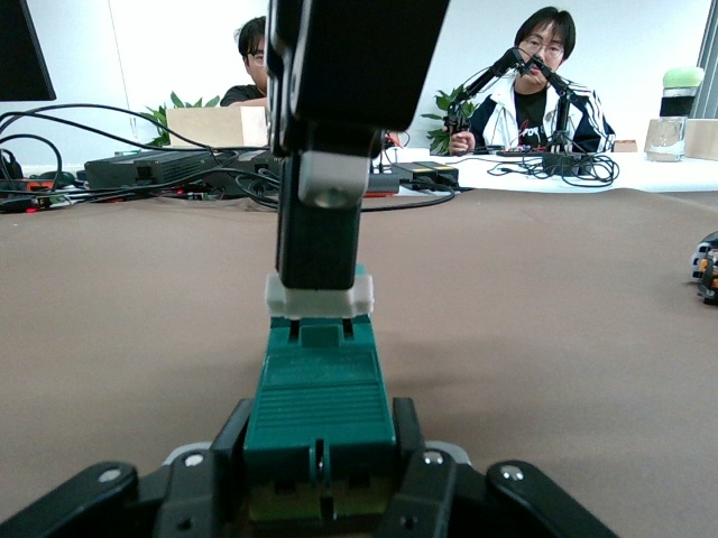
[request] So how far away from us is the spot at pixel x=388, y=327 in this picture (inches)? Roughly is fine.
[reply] 10
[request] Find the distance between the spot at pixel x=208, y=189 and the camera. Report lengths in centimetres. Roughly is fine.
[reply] 63
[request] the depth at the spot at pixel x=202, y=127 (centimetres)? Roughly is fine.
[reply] 111
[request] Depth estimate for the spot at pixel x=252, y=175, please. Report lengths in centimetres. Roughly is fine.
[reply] 60
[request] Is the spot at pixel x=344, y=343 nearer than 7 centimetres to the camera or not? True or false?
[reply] false
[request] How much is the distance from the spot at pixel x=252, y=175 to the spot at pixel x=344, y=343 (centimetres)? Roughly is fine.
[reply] 49
